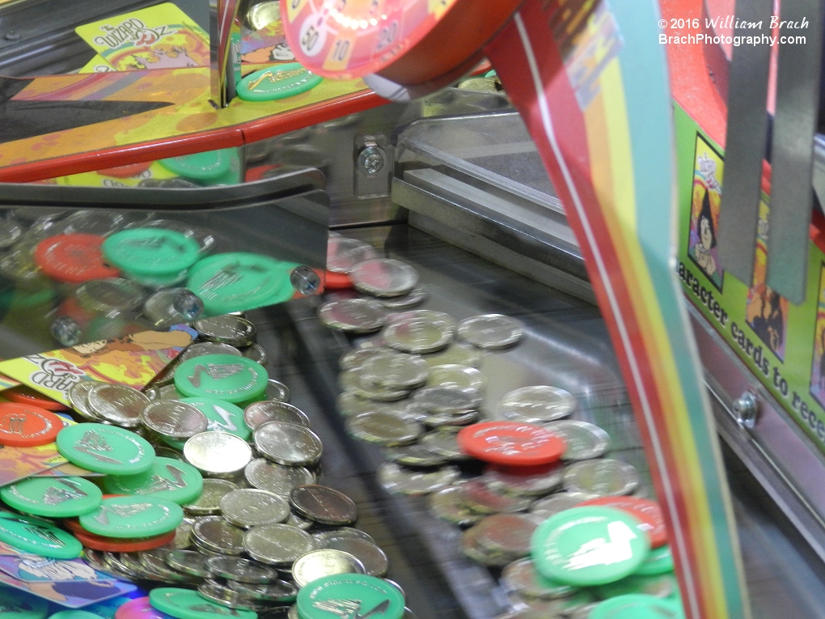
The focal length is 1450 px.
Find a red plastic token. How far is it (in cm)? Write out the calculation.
Location: (511, 443)
Edge pixels: (458, 438), (565, 448)
Apparent size = √((565 − 458)² + (448 − 438)²) = 107 px
Physical size ≈ 3.8 cm
Distance from the camera = focal length × physical size / apparent size = 1450 × 3.8 / 107 = 51.5 cm
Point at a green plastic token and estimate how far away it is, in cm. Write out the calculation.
Location: (589, 545)
Edge pixels: (531, 549), (649, 542)
Apparent size = √((649 − 531)² + (549 − 542)²) = 118 px
Physical size ≈ 3.8 cm
Distance from the camera = focal length × physical size / apparent size = 1450 × 3.8 / 118 = 46.7 cm
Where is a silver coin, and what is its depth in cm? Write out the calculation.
Location: (524, 481)
Edge pixels: (484, 481), (561, 481)
Apparent size = 561 − 484 = 77 px
Physical size ≈ 2.7 cm
Distance from the camera = focal length × physical size / apparent size = 1450 × 2.7 / 77 = 50.8 cm
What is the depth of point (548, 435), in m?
0.52
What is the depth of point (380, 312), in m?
0.60
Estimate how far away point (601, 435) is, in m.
0.52
